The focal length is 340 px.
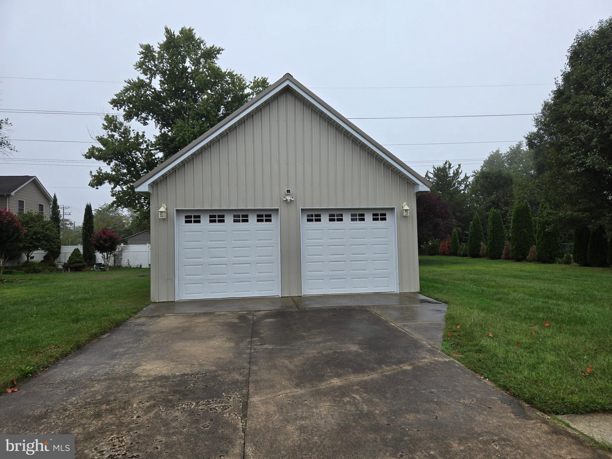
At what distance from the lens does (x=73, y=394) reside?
336 centimetres

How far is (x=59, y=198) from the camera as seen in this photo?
204 ft

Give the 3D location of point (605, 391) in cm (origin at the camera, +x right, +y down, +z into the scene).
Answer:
(277, 149, 315)

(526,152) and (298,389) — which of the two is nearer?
(298,389)

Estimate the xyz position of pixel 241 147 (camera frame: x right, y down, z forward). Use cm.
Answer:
(-168, -215, 891)

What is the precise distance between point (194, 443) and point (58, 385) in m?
2.09

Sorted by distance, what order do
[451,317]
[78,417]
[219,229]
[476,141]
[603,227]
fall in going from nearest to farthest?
[78,417]
[451,317]
[219,229]
[603,227]
[476,141]

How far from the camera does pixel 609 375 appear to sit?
3.46 metres

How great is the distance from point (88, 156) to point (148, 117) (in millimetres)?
4448

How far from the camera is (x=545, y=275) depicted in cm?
1302

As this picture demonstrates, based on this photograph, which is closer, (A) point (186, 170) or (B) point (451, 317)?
(B) point (451, 317)

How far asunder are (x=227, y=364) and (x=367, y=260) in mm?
5854

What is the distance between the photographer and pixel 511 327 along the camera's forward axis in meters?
5.46

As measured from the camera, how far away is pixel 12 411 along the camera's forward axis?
119 inches

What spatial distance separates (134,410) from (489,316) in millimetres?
5802

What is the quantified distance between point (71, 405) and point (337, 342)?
10.5ft

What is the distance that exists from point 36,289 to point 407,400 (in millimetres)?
13184

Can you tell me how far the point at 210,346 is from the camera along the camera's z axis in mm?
4863

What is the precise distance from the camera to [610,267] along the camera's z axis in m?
16.3

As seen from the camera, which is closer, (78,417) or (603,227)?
(78,417)

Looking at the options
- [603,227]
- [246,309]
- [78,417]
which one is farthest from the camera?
[603,227]

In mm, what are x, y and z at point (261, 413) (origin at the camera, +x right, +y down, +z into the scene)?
(-387, 1586, 2936)

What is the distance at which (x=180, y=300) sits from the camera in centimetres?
873
